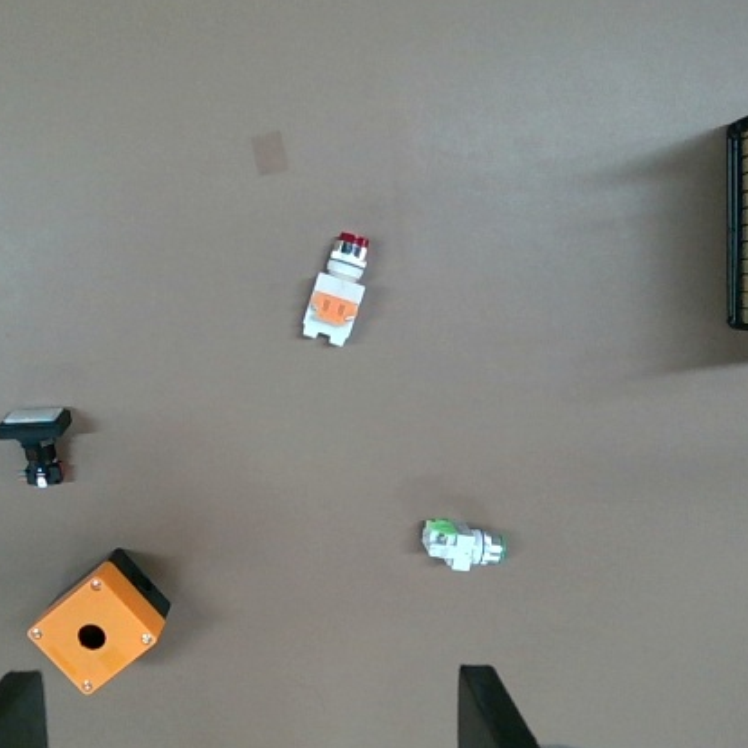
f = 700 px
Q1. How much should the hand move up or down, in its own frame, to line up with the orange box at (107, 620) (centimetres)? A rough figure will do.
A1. 13 centimetres down

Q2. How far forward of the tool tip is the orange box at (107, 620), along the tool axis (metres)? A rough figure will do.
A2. 0.37 metres

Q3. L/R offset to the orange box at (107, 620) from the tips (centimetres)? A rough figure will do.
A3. 14 centimetres left

